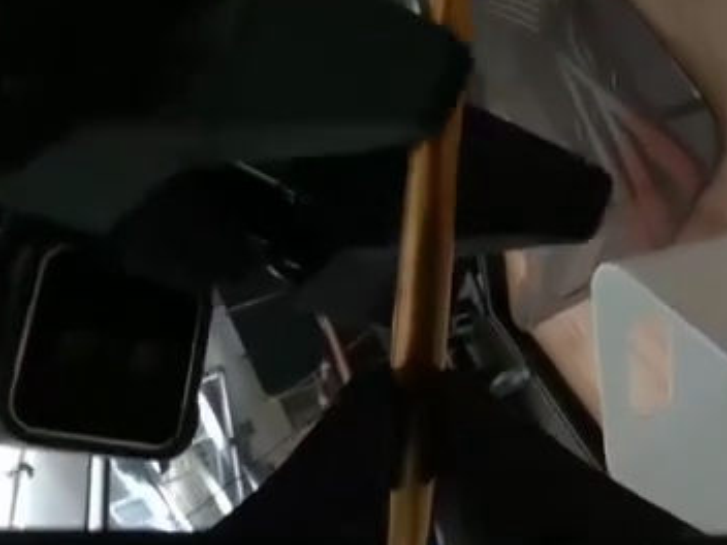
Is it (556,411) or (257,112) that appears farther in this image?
(556,411)

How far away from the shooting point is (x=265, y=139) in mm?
93

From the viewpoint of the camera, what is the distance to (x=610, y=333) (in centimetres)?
26.7

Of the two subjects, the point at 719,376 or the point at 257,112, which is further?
the point at 719,376

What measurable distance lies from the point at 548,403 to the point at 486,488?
0.554m

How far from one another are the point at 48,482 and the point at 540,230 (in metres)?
4.282

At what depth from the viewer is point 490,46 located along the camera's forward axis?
17.48 inches

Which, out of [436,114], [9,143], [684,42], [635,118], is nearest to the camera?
[436,114]

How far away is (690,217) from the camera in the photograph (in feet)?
1.042

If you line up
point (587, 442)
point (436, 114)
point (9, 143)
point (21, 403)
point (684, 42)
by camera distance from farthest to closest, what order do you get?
point (587, 442), point (684, 42), point (21, 403), point (9, 143), point (436, 114)

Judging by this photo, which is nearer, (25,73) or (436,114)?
(436,114)

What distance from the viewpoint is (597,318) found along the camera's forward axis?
261 millimetres

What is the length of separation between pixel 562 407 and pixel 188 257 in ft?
1.613

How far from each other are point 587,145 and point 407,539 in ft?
1.066

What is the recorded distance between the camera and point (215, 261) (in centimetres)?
15.8

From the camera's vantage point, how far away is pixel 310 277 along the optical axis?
0.151 metres

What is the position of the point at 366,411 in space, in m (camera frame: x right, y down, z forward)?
(0.000, 0.018, 0.085)

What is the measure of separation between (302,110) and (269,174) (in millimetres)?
74

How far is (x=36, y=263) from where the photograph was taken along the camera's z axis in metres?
0.146

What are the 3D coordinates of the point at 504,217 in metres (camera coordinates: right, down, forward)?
(0.024, -0.009, 0.115)

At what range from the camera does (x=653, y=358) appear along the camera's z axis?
0.282 m

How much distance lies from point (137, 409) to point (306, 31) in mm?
103

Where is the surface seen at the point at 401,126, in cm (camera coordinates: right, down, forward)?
(0.5, -1.8, 8.2)
